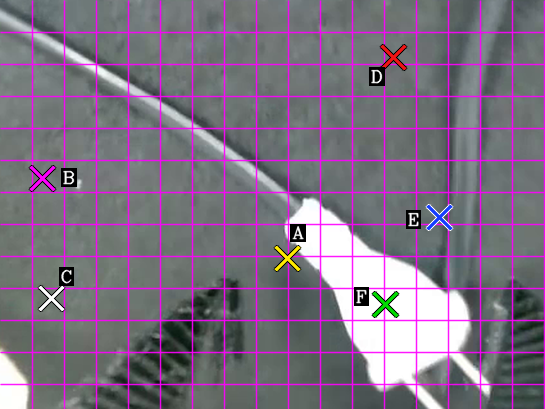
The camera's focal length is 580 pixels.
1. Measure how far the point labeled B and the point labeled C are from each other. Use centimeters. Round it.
Roughly 3 cm in a straight line.
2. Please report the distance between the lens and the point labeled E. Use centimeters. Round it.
Close to 13 cm.
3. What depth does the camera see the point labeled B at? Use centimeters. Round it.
Approximately 13 cm.
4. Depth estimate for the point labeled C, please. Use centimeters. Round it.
The depth is 14 cm.
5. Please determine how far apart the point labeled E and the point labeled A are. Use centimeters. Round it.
I'd say 3 cm.
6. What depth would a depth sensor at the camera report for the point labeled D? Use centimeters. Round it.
It's roughly 11 cm from the lens.
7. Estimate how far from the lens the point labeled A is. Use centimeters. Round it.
Roughly 13 cm from the viewpoint.
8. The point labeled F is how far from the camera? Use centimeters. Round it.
Roughly 13 cm from the viewpoint.
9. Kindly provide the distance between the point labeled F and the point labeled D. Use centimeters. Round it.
About 5 cm apart.
